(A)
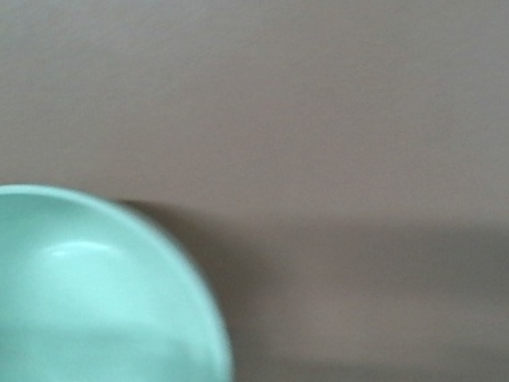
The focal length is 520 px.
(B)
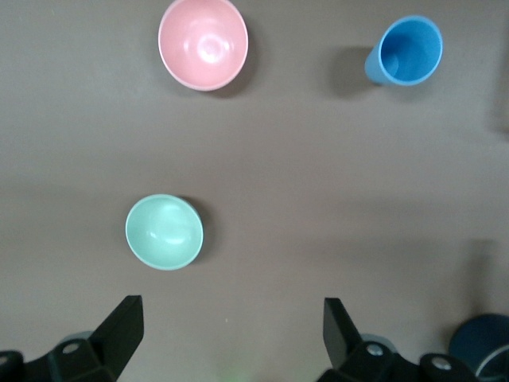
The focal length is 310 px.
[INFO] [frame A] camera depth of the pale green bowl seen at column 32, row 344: 9 in
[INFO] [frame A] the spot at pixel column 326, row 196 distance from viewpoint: 9 in
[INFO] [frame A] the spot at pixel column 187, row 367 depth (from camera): 9 in
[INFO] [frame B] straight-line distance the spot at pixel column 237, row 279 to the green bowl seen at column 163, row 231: 7 in
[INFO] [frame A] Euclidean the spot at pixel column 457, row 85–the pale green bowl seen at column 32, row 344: 8 in
